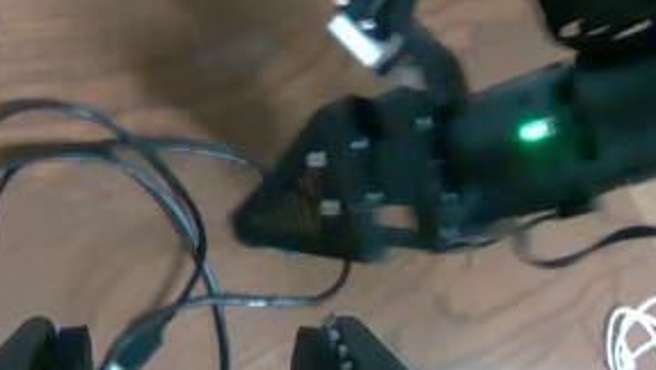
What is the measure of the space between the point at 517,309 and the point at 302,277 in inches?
9.76

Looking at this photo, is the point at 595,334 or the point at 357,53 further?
the point at 595,334

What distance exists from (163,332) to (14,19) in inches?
7.81

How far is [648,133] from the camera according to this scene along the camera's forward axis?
29.4 centimetres

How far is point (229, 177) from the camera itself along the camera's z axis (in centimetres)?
48.7

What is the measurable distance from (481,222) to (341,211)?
6.3 cm

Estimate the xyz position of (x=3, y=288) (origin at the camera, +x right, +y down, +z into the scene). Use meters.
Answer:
(-0.162, 0.053, 0.358)

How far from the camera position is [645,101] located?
0.291 meters

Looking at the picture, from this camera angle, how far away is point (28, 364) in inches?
3.02

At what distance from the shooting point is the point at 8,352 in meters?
0.079

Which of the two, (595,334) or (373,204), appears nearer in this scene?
(373,204)

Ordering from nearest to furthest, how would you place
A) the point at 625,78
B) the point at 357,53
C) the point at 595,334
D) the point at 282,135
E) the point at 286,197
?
the point at 625,78 → the point at 286,197 → the point at 357,53 → the point at 282,135 → the point at 595,334

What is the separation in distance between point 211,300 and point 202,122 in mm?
116

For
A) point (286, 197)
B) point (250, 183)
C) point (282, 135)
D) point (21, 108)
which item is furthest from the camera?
point (282, 135)

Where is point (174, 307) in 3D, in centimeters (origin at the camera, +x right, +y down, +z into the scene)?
(-8.8, 7.0, 42.6)

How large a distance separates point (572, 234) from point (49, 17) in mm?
563

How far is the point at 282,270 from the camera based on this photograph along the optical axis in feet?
1.634

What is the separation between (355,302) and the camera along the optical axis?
54.0cm

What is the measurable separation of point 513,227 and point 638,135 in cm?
7.5

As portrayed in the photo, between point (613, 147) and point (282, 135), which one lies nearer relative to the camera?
point (613, 147)

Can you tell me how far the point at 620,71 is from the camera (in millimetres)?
297

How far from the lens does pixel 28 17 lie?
1.339 feet

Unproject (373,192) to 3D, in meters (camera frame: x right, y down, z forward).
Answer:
(0.017, 0.003, 0.305)
